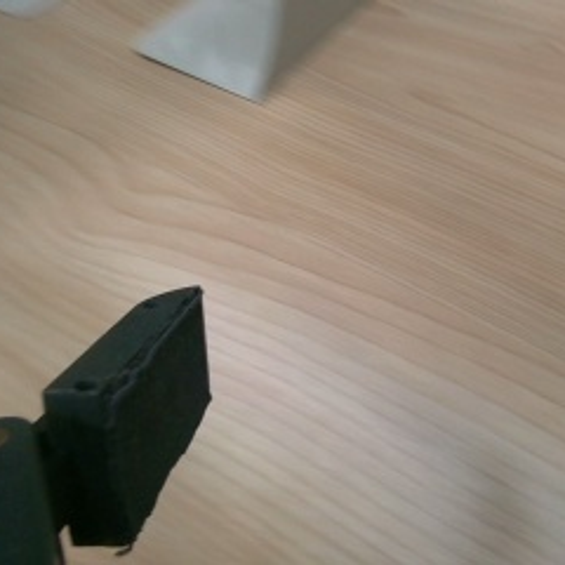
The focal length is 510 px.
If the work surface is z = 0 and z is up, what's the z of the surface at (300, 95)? 0.0 centimeters.
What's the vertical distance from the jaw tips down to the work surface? 5.3 centimeters.
